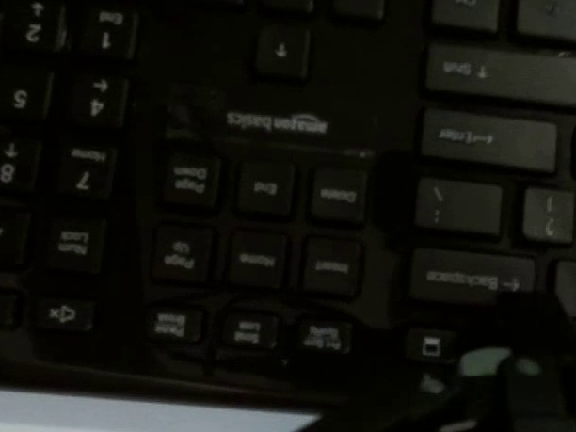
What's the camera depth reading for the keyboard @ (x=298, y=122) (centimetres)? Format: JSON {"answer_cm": 18.7}
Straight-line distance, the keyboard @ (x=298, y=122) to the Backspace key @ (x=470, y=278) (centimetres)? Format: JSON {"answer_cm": 6.1}
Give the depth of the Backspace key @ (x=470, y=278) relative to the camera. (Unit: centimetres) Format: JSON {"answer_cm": 17.2}
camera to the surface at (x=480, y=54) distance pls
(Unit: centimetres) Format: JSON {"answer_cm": 18.5}
